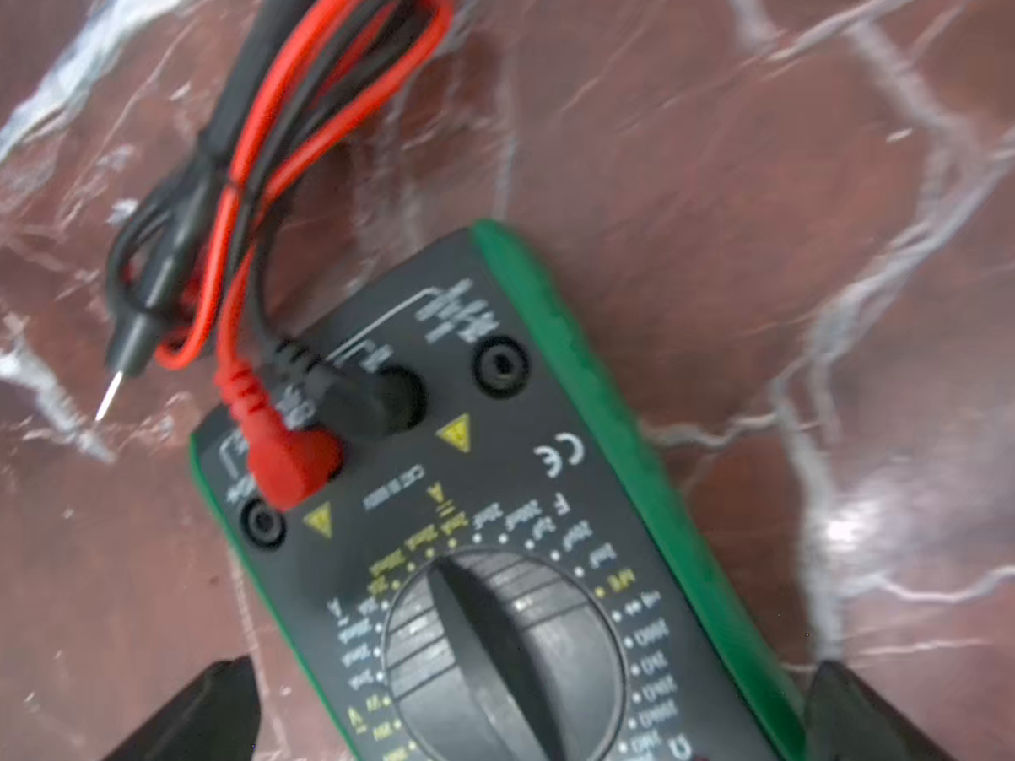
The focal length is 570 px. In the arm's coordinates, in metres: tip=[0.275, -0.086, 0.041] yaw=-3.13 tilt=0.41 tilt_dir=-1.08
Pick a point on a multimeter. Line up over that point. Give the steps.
Multimeter: at (515, 568)
Spot straight below the gripper: (526, 685)
Offset right in the image ≈ -0.003 m
Offset up in the image ≈ 0.018 m
Image right, in the arm's axes = (cos(yaw), sin(yaw)) = (cos(-3.13), sin(-3.13)) = (-1.000, -0.012)
Image up, in the arm's axes = (-sin(yaw), cos(yaw)) = (0.012, -1.000)
Move = offset right · image right + offset up · image up = -0.003 · (-1.000, -0.012) + 0.018 · (0.012, -1.000) = (0.003, -0.018) m
Goal = tip + move = (0.275, -0.086) + (0.003, -0.018) = (0.278, -0.104) m
Length of the move = √(0.003² + (-0.018)²) = 0.018 m
Lined up to begin with (within 0.02 m)? 0.018 < 0.02, so yes
